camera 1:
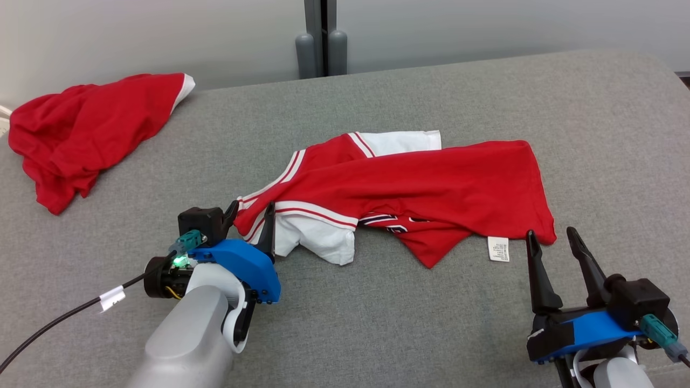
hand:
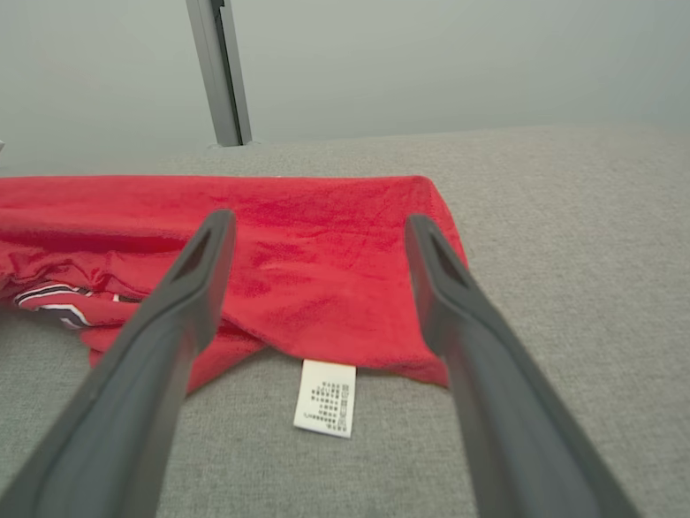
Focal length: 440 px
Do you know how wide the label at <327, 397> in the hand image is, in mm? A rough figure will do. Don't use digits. twenty-five millimetres
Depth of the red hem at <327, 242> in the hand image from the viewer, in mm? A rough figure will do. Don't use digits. two hundred fifty-eight millimetres
